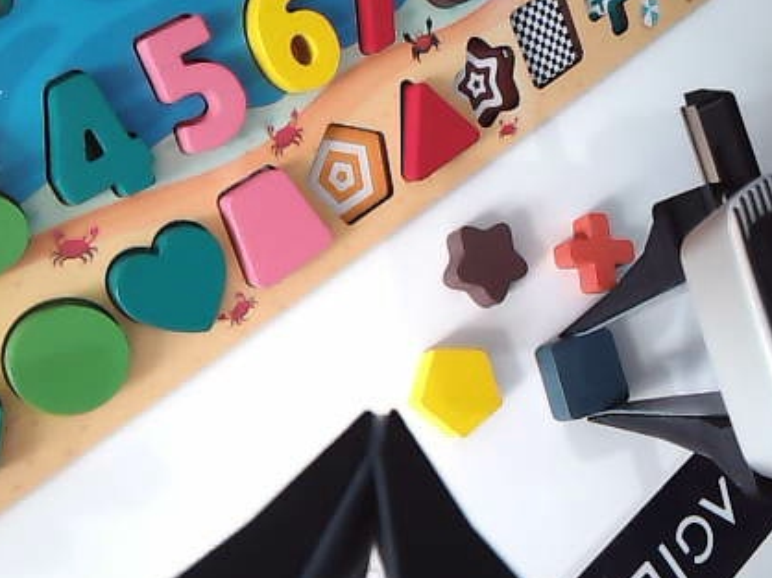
the yellow pentagon near <455, 396> est. width:
34 mm
distance from camera to the brown star near <484, 270>:
331 mm
the yellow pentagon near <455, 396> observed depth:
316 mm
